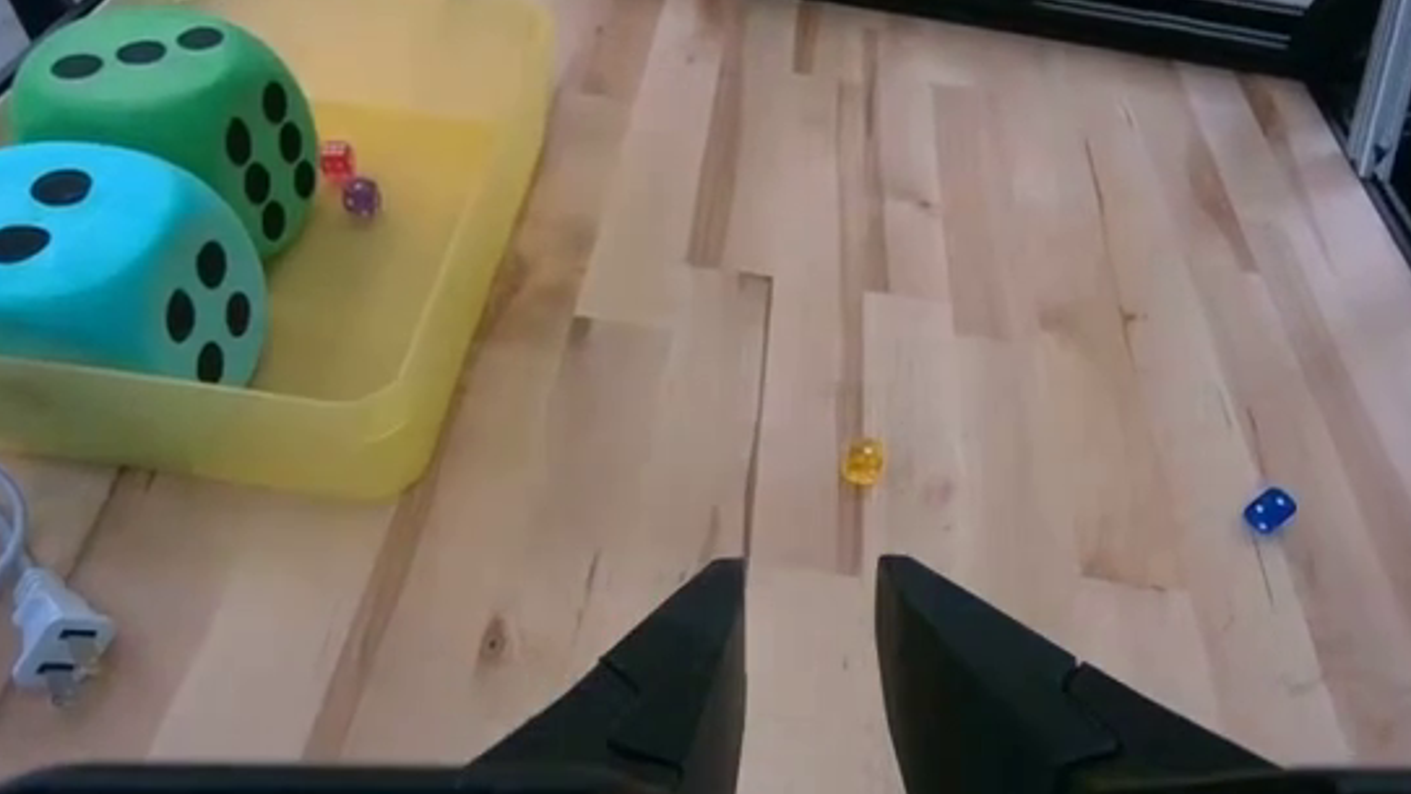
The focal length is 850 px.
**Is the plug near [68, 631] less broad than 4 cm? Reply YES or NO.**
YES

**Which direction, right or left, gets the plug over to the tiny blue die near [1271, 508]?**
right

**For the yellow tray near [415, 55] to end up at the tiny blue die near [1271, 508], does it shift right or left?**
right

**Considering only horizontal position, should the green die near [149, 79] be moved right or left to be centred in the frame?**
right

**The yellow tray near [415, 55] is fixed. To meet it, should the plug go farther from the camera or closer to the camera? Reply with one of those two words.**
farther

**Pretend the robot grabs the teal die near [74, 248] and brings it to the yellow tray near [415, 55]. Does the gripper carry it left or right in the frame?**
right

